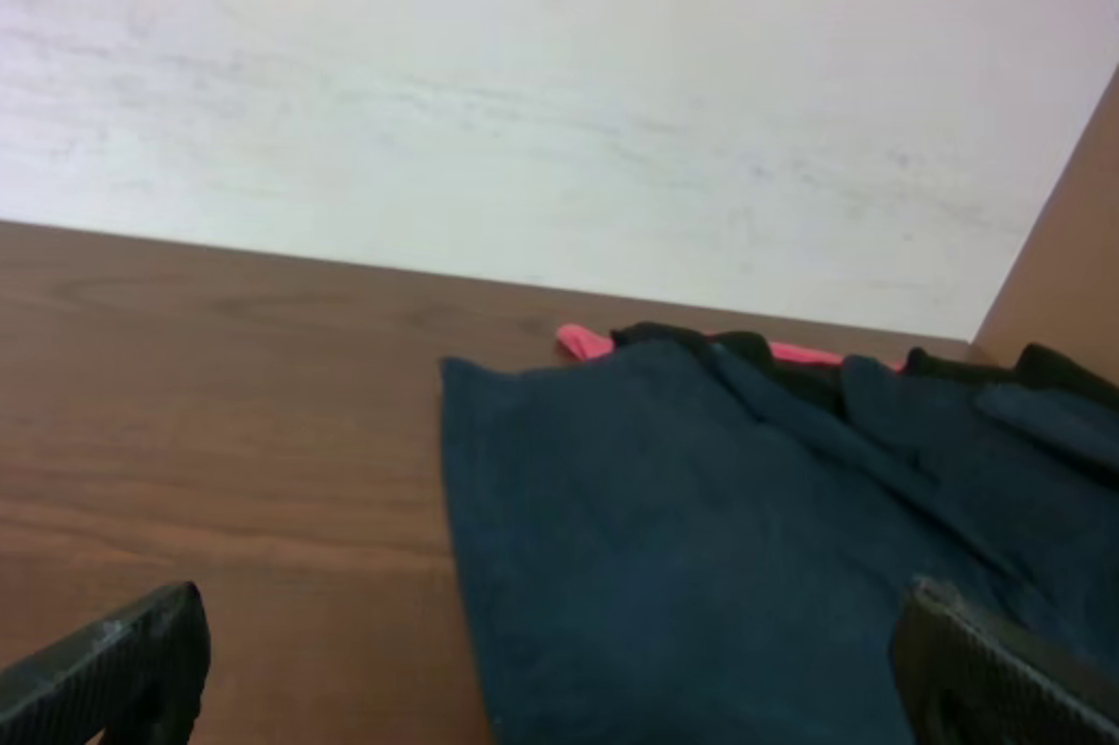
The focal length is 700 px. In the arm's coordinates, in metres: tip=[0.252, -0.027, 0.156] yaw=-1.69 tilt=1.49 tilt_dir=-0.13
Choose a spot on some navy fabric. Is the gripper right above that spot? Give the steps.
Navy fabric: at (702, 528)
Where the gripper would land: below the image
Gap right in the image ≈ 0.100 m
Gap up in the image ≈ 0.209 m
Image right, in the arm's axes = (cos(yaw), sin(yaw)) = (cos(-1.69), sin(-1.69)) = (-0.119, -0.993)
Image up, in the arm's axes = (-sin(yaw), cos(yaw)) = (0.993, -0.119)
Move = gap right · image right + gap up · image up = 0.100 · (-0.119, -0.993) + 0.209 · (0.993, -0.119) = (0.196, -0.124) m
Target = tip + move = (0.252, -0.027) + (0.196, -0.124) = (0.448, -0.151) m
Length of the move = √(0.196² + (-0.124)²) = 0.232 m
Lined up (within 0.02 m)? 0.232 ≥ 0.02, so no
